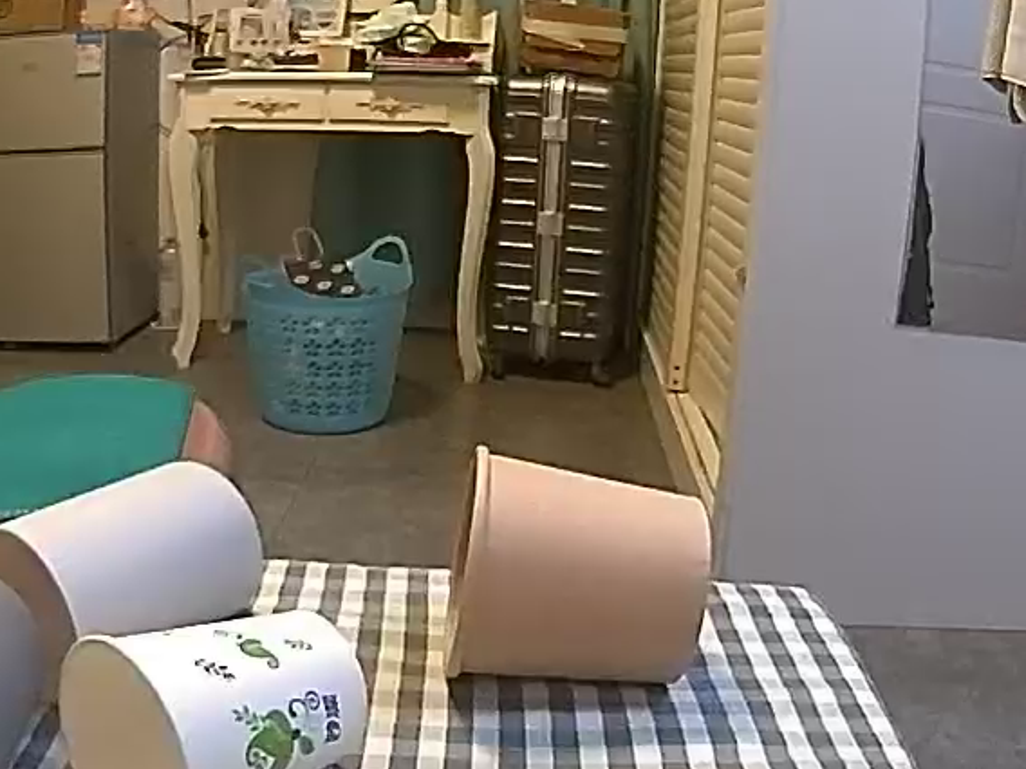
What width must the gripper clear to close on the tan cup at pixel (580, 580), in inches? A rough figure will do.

4 in

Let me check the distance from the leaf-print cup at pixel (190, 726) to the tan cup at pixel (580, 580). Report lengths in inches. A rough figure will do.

6 in

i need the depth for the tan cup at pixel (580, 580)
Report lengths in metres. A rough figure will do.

0.39 m

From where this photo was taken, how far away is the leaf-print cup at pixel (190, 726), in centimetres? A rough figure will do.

29 cm

